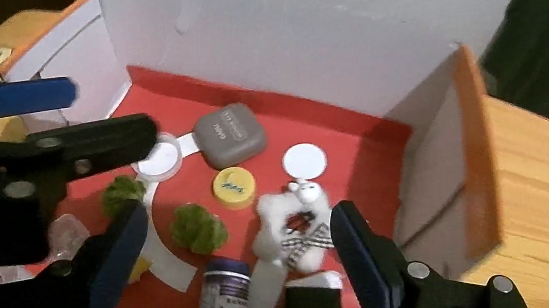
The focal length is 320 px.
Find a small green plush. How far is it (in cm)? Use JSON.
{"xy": [197, 229], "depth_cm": 20.1}
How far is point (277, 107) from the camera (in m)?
0.273
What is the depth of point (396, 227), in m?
0.199
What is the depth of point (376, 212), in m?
0.210
